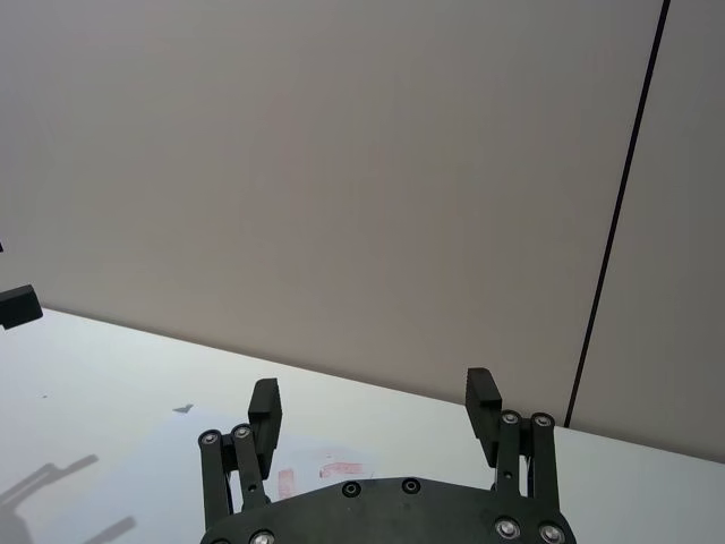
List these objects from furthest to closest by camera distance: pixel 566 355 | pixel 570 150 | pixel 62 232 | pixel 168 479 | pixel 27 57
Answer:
pixel 62 232 > pixel 27 57 > pixel 566 355 > pixel 570 150 > pixel 168 479

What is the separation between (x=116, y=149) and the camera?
538mm

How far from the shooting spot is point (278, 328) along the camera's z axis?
1.774ft

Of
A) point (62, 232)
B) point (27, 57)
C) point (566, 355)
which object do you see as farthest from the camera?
point (62, 232)

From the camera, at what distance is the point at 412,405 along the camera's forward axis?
1.519 feet

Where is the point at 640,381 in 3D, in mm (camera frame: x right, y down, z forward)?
(270, 107, 432)

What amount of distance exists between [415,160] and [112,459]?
384 mm

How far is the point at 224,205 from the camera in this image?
52.2 cm

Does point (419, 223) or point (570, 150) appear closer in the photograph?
point (570, 150)

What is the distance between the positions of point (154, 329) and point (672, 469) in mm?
607

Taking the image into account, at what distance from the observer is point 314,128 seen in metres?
0.467

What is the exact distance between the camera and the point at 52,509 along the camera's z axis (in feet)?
1.091

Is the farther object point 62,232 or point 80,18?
point 62,232

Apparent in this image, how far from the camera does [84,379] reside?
1.501ft

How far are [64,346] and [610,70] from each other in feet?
2.037

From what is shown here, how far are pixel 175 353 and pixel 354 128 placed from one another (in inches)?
12.67

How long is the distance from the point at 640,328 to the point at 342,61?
387 millimetres

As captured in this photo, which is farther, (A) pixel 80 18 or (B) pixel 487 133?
(A) pixel 80 18

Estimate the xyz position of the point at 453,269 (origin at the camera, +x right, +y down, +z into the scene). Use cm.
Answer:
(9.2, -0.3, 46.0)

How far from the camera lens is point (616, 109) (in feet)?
1.248

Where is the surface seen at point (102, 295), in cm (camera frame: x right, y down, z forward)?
(-36.3, 3.2, 61.1)

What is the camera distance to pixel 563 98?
0.391m

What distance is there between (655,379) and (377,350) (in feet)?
0.917
